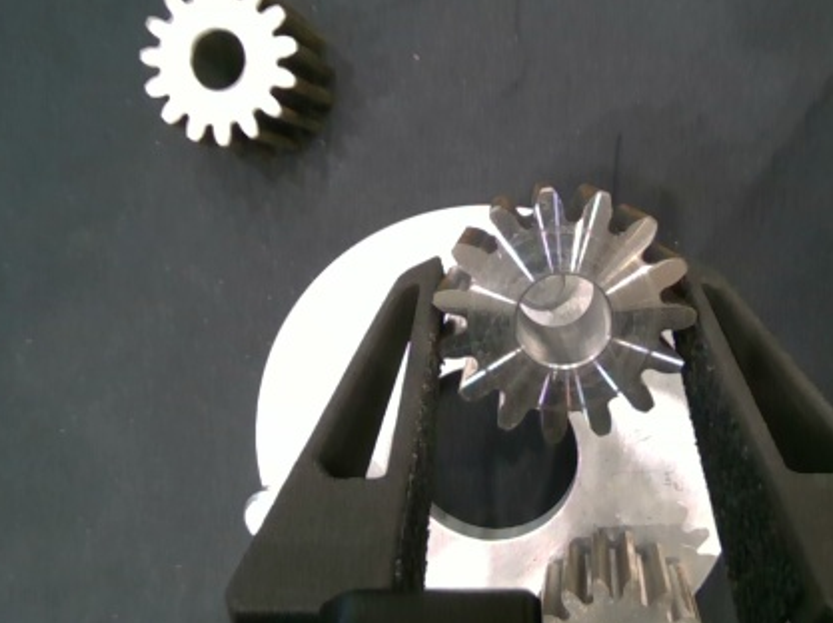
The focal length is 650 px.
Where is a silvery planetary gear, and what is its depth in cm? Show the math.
Position in the image: (550, 294)
Edges: (543, 186), (582, 410)
Apparent span = sqrt((582 - 543)**2 + (410 - 186)**2) = 227 px
Physical span ~ 3.7 cm
Depth = focal length * physical span / apparent span = 650 * 3.7 / 227 = 10.6 cm
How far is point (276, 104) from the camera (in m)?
0.161
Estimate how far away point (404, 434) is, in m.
0.082
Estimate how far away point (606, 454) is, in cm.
17.5
